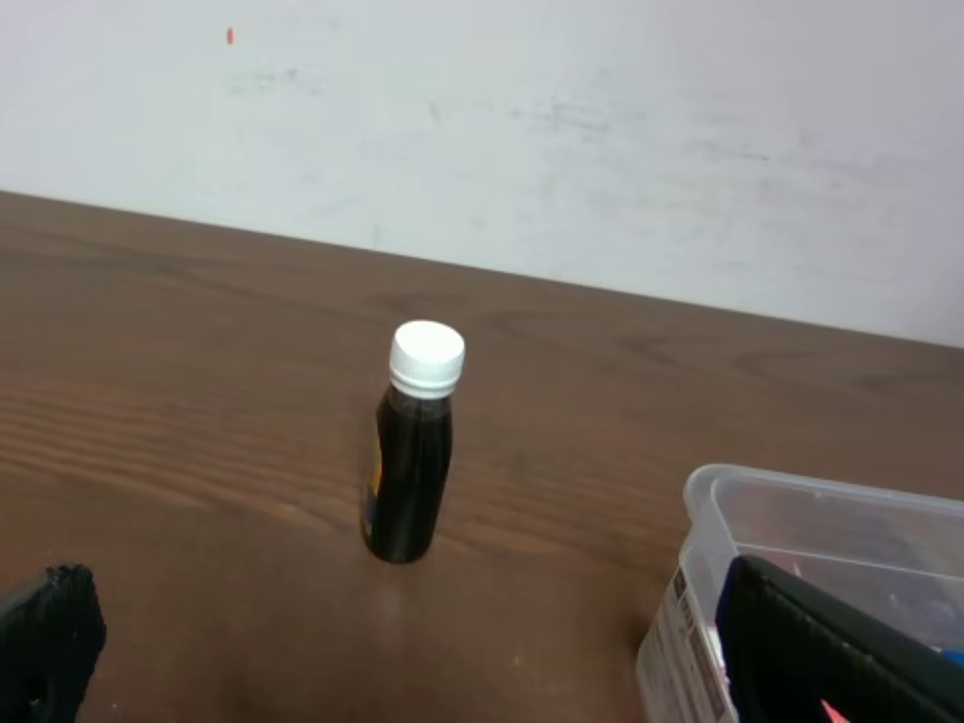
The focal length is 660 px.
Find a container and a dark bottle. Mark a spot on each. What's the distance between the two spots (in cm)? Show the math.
Container: pixel (922, 559), depth ≈ 24.8 cm
Dark bottle: pixel (426, 352), depth ≈ 26.0 cm
Gap across the image ≈ 20.7 cm
Depth gap = 26.0 - 24.8 = 1.2 cm
Total distance = √(gap across the image² + depth gap²) = √(20.7² + 1.2²) = 20.7 cm
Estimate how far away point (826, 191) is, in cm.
54.9
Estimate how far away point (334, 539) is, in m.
0.318
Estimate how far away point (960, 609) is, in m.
0.260
